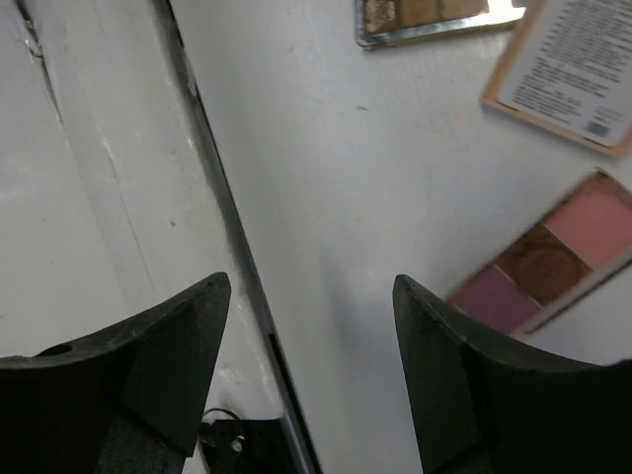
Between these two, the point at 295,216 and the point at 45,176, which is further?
the point at 45,176

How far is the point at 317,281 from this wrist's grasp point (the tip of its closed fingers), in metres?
0.119

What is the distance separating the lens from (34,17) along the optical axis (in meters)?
0.325

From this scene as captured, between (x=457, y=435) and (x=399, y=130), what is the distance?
17.6 cm

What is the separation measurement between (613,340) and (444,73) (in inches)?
6.58

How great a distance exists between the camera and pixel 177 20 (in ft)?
0.863

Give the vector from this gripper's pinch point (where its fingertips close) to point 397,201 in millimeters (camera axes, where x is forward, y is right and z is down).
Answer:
(83, 49, -38)

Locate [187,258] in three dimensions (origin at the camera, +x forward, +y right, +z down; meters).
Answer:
(0.303, -0.108, 0.019)

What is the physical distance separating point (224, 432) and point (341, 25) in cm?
32.3

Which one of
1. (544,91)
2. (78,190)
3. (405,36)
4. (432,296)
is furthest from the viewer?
(78,190)

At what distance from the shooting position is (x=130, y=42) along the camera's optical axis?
27.7 centimetres

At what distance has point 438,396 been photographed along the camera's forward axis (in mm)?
90

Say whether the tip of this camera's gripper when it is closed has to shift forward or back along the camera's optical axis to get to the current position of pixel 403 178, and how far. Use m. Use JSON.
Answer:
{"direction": "forward", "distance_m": 0.078}

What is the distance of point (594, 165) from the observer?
188 millimetres

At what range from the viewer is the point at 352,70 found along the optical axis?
0.224 m

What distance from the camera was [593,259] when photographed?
0.629ft

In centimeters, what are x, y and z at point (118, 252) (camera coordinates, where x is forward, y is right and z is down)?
(34.0, -18.2, 1.6)

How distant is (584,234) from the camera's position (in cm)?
19.0

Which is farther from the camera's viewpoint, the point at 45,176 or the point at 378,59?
the point at 45,176

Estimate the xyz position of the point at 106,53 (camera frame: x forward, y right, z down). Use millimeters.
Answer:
(288, -164, -136)

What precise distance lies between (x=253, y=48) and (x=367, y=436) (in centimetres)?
27.9

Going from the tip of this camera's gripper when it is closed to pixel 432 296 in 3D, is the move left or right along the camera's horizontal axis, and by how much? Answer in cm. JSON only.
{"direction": "right", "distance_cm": 3.8}

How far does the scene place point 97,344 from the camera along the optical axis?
0.080 meters

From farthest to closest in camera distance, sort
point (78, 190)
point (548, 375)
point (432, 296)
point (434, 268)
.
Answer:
1. point (78, 190)
2. point (434, 268)
3. point (432, 296)
4. point (548, 375)

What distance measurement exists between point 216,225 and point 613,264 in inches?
9.57

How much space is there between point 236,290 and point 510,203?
195 millimetres

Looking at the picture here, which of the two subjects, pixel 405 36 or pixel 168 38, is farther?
pixel 168 38
